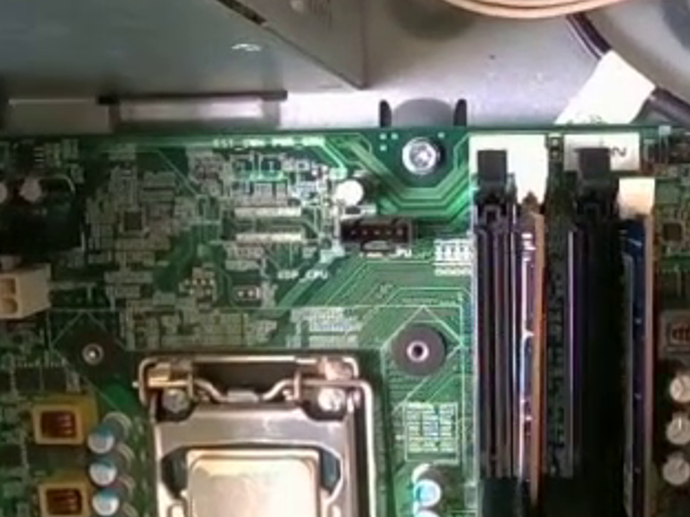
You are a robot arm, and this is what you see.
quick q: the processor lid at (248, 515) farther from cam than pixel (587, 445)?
yes
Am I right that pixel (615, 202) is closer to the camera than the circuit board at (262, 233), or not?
yes
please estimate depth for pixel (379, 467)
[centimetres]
20.1 cm
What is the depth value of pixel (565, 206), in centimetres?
17.7 cm
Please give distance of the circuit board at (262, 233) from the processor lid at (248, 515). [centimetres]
6.5 cm
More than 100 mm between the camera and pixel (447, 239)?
yes
